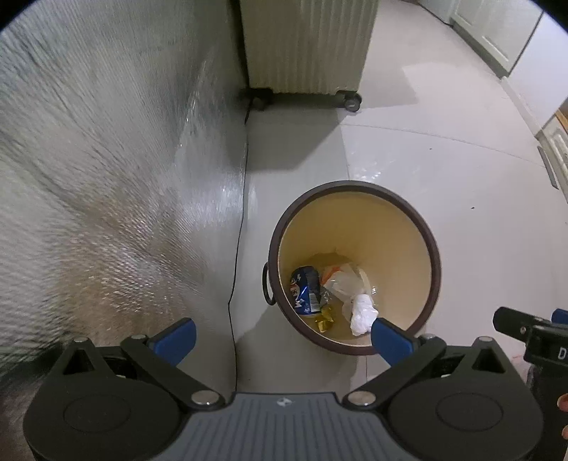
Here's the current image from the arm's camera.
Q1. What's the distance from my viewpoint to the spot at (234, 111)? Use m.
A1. 0.535 m.

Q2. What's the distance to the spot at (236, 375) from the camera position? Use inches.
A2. 21.2 in.

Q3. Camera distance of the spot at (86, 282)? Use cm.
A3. 11.5 cm.

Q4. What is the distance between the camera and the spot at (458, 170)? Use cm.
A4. 70.3 cm.

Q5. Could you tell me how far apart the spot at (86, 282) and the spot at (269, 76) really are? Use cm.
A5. 77.1 cm.

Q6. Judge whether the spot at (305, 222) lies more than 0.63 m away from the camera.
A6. No.

